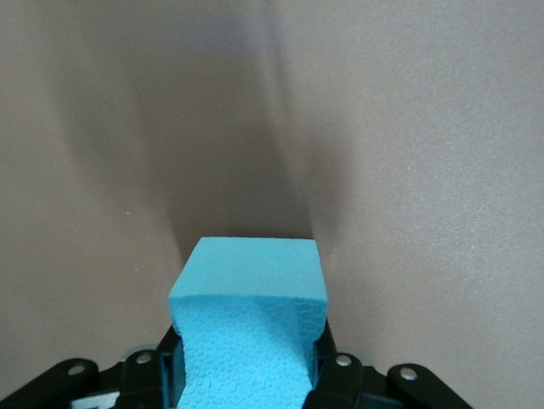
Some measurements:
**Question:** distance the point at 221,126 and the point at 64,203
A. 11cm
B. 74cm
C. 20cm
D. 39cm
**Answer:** A. 11cm

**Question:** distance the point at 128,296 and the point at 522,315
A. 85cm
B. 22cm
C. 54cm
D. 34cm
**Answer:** B. 22cm

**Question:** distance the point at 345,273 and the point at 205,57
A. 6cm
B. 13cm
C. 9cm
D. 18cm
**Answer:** B. 13cm

